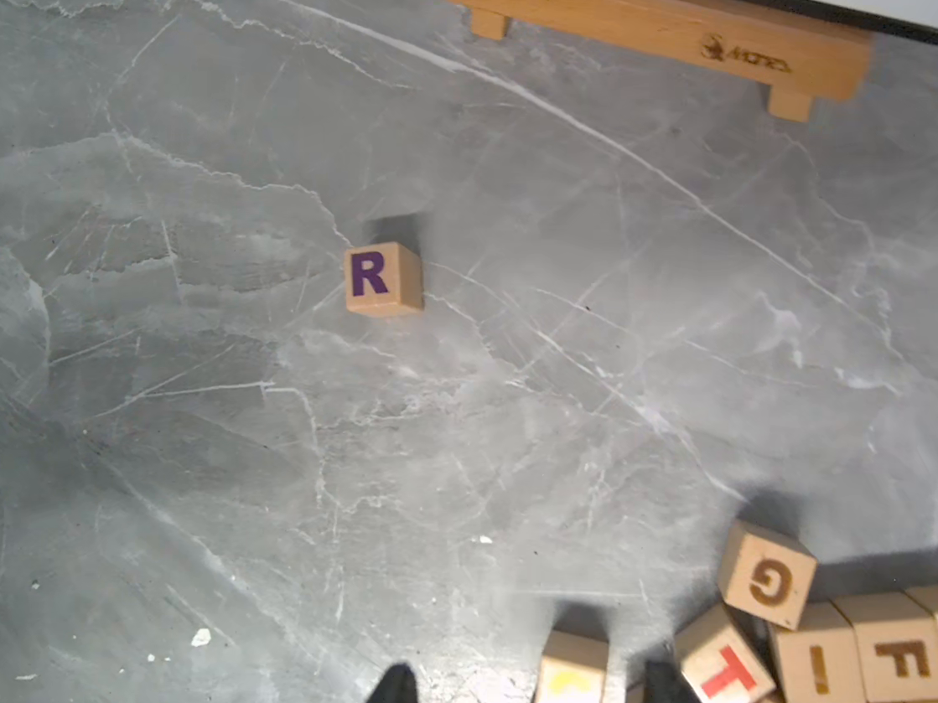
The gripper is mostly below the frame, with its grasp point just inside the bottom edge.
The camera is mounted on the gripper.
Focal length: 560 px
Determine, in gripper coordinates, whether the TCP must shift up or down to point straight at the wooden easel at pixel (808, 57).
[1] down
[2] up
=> 2
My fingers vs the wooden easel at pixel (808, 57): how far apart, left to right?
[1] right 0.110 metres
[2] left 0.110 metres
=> 1
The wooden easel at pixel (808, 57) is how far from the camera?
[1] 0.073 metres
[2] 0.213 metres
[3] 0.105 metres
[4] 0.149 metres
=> 2
